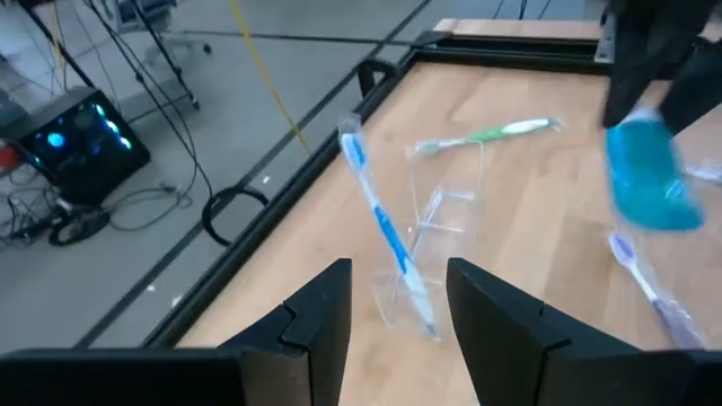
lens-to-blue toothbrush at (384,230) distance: 0.30 metres
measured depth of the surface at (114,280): 1.58 metres
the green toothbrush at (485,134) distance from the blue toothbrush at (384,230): 0.26 metres
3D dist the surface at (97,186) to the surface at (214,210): 0.97 metres
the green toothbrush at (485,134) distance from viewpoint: 0.48 metres
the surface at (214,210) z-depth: 1.54 metres
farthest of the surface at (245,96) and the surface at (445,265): The surface at (245,96)
